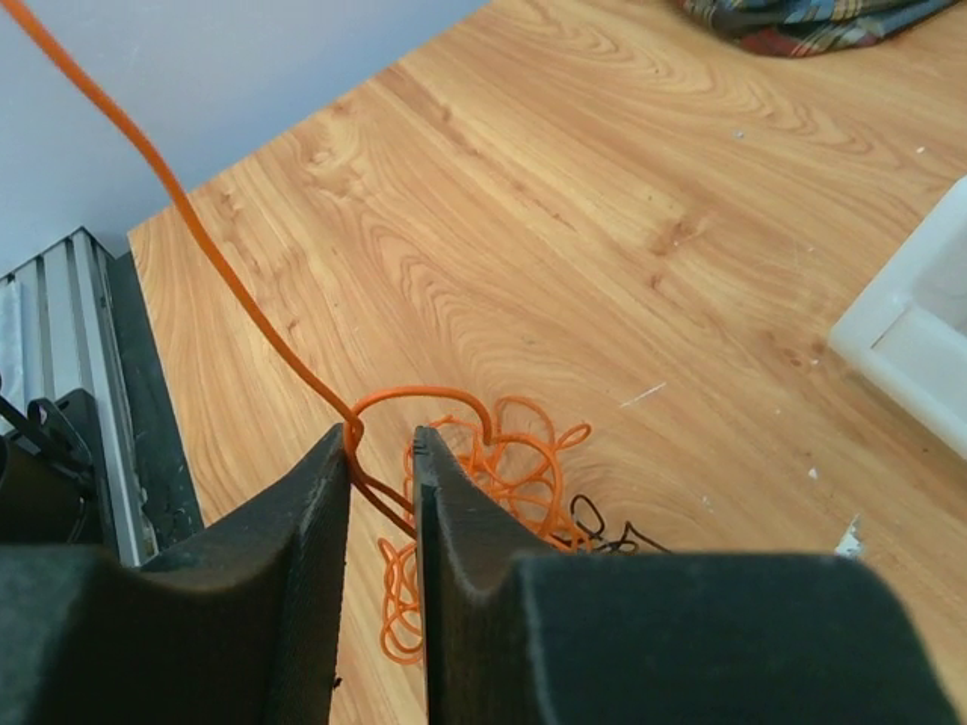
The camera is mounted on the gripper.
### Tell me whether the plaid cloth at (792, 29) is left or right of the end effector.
Right

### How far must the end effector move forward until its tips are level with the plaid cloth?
12.2 inches

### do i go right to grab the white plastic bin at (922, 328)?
Yep

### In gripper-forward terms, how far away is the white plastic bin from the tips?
2.6 inches

